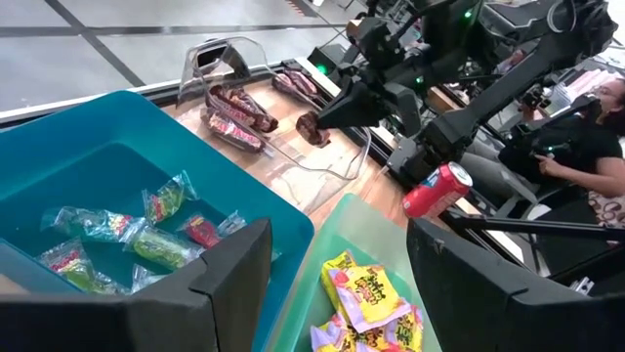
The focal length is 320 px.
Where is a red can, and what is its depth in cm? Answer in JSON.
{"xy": [445, 186], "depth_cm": 54.5}
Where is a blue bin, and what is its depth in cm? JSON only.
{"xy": [99, 152], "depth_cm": 33.8}
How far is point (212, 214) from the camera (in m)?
0.37
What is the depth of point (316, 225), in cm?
45.5
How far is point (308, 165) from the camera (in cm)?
53.9
